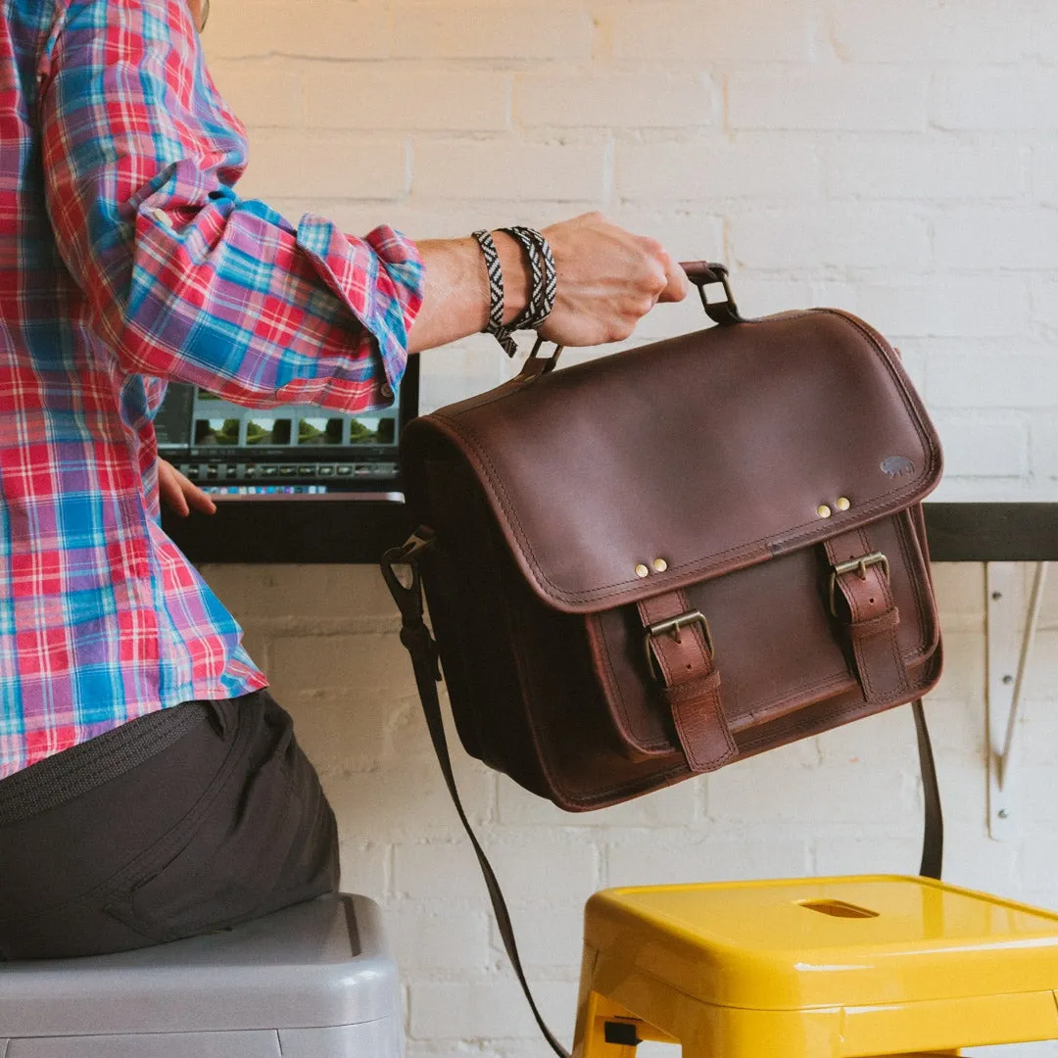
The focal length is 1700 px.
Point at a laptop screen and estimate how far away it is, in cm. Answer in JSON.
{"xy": [283, 446], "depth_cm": 128.7}
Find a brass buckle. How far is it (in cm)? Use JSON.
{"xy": [675, 634], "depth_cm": 104.0}
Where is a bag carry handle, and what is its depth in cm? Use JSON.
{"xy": [695, 276], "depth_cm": 110.5}
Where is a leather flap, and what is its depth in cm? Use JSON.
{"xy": [690, 453], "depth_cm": 106.2}
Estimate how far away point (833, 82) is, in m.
1.510
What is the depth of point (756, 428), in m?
1.074
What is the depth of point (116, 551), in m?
0.889
